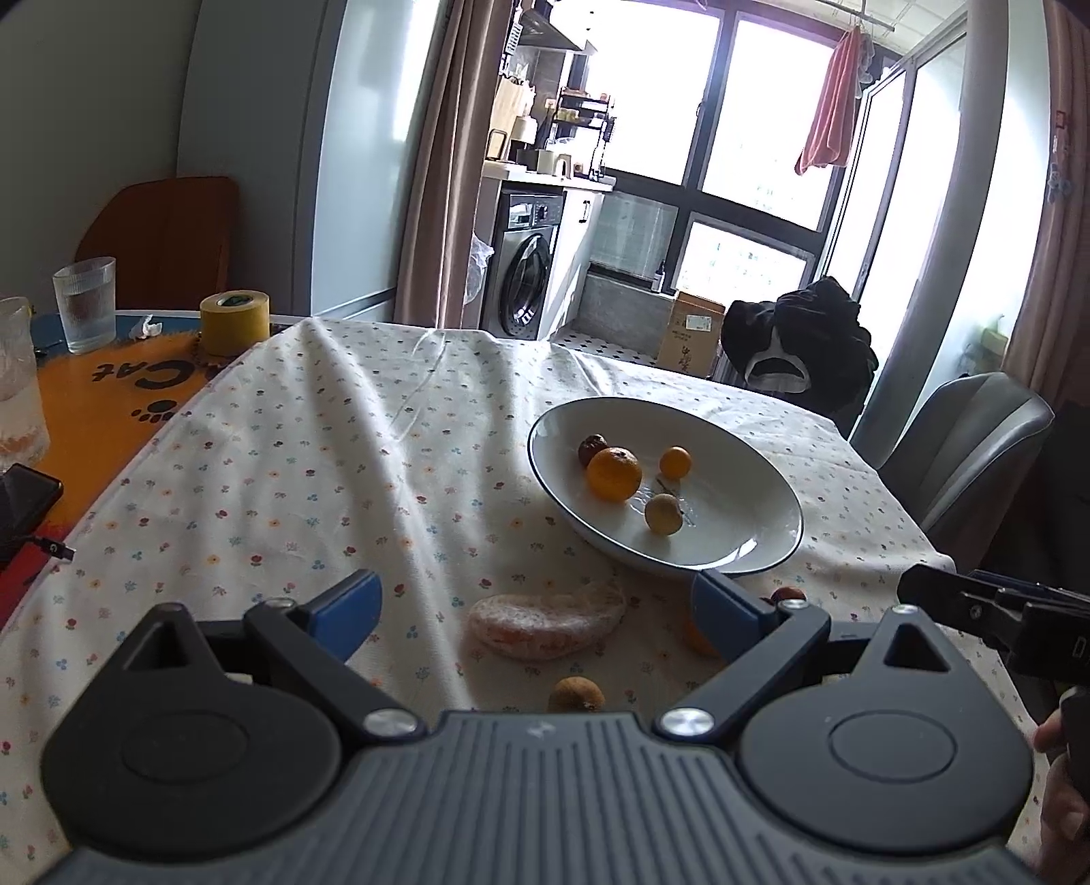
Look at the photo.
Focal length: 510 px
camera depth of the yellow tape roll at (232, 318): 432 millimeters
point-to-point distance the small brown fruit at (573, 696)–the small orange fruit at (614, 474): 172 millimeters
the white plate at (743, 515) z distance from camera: 364 millimeters
